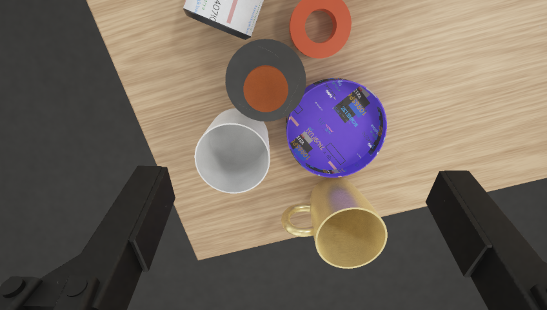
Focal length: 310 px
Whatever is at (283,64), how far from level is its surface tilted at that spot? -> 55 deg.
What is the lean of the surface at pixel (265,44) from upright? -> 35 deg.
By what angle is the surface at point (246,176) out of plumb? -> 1 deg.
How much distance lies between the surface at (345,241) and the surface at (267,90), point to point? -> 23.2 cm.
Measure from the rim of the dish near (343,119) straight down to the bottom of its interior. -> 2.0 cm.
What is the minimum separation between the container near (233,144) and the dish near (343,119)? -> 2.0 cm.
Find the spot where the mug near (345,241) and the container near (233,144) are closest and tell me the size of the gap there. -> 5.9 cm.
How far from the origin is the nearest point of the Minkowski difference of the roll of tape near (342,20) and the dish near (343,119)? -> 2.4 cm.
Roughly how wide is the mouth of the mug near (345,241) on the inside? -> 7.0 cm.
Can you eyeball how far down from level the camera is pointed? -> 70 deg.
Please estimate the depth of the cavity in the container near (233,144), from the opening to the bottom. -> 7.1 cm.
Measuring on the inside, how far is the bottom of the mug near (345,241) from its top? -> 8.5 cm.
